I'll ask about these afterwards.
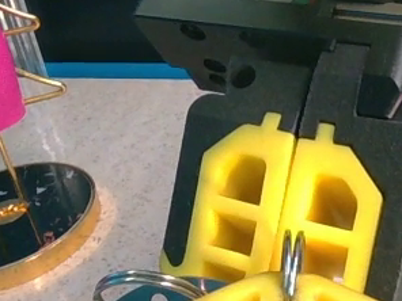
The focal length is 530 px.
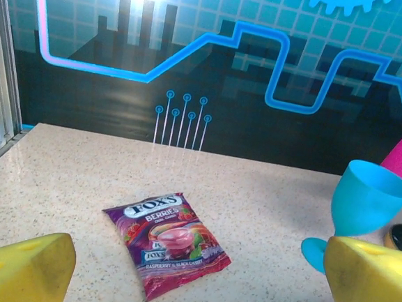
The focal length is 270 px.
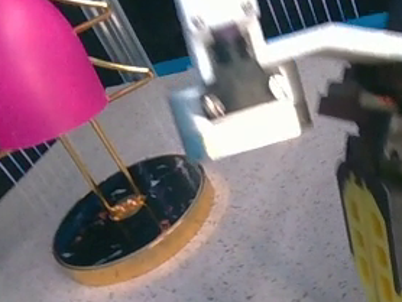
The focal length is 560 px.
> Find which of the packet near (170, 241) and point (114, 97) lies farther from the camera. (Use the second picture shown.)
point (114, 97)
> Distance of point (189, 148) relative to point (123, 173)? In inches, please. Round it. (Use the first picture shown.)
18 in
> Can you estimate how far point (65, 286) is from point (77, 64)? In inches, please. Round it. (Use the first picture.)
19 in
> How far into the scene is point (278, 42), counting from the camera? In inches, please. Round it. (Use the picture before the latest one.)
21 in
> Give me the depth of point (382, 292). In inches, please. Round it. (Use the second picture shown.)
3 in
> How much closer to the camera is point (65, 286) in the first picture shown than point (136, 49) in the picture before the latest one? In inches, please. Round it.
4 in
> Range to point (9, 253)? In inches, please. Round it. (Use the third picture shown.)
23 in
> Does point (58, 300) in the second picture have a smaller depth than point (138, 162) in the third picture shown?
yes
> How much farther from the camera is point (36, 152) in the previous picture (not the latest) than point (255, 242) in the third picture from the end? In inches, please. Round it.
16 in
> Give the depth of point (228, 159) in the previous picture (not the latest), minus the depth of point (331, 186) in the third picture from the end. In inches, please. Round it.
21 in
